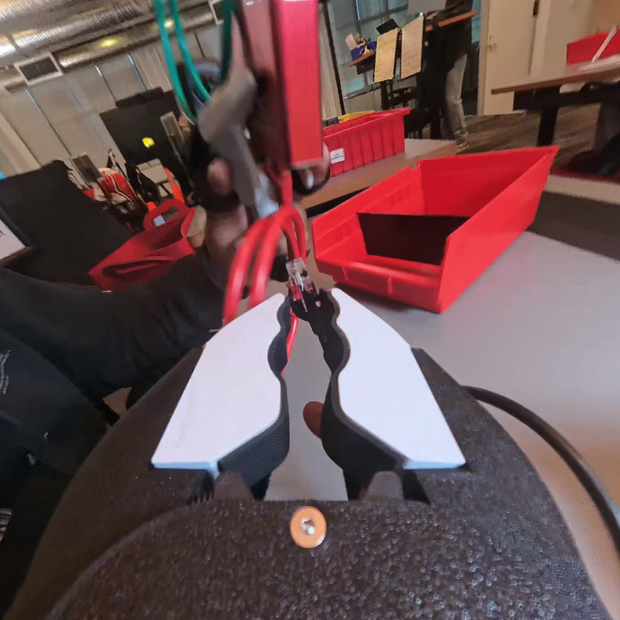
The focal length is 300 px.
- Can you see whether the point at (185, 470) or the point at (547, 60) is farther from the camera? Reply in plain English.
- I'd go with the point at (547, 60).
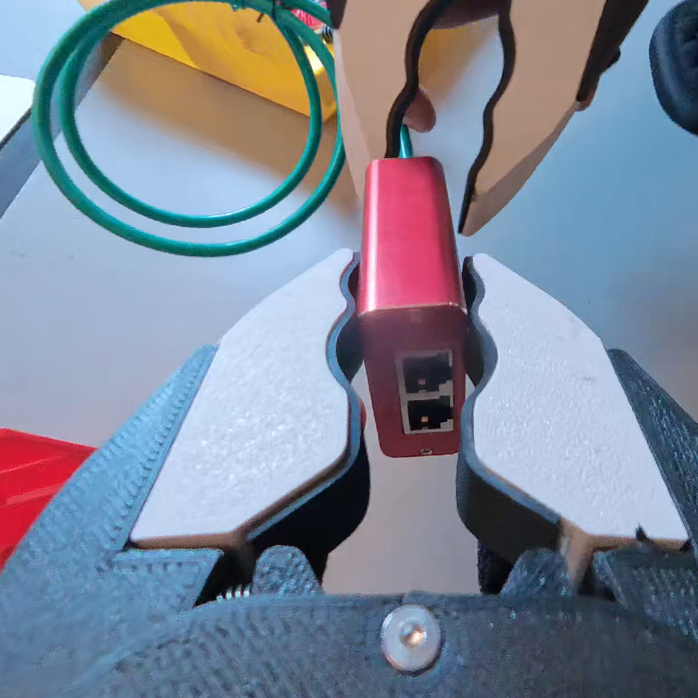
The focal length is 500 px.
- Can you see whether the point at (153, 438) or the point at (183, 130) is farther from the camera? Reply in plain English.
- I'd go with the point at (183, 130).
